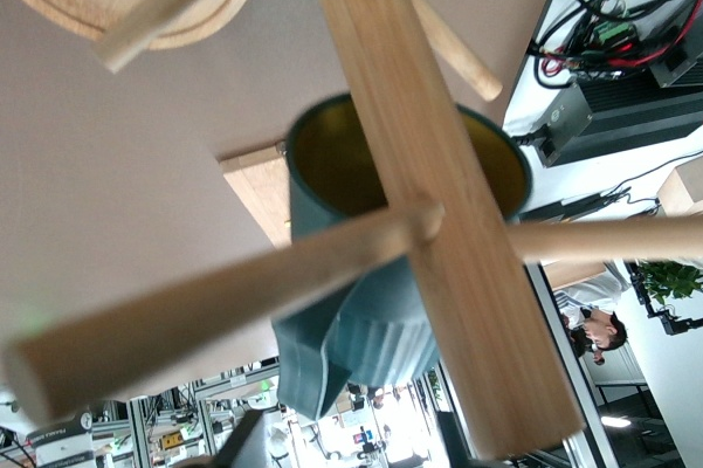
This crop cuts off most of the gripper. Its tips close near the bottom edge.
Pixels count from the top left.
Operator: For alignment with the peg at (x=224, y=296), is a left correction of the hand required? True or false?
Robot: True
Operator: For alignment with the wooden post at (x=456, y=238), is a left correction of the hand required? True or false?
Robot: False
